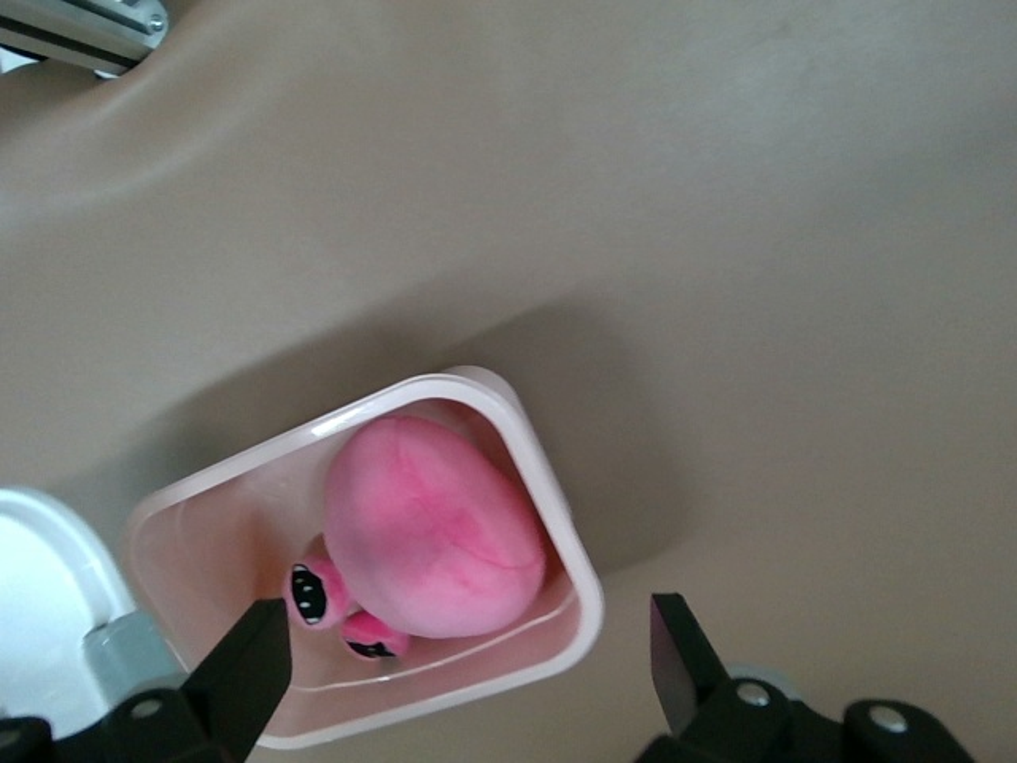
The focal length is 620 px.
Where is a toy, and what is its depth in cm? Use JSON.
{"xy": [433, 539], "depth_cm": 41.9}
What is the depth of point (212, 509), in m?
0.529
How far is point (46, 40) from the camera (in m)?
0.408
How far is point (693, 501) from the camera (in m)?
0.542
